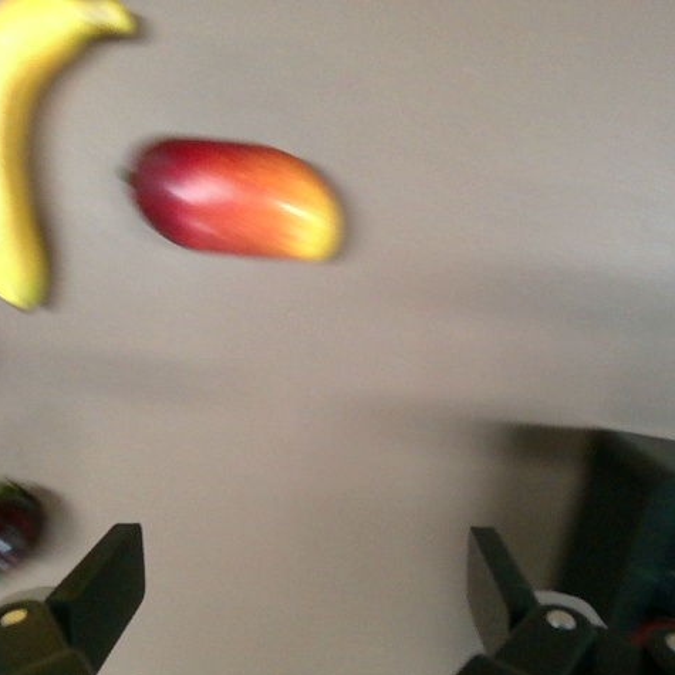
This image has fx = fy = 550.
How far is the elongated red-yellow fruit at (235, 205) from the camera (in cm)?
29.7
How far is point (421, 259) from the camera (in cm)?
34.4
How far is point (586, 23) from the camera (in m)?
0.314
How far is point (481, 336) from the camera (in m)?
0.352
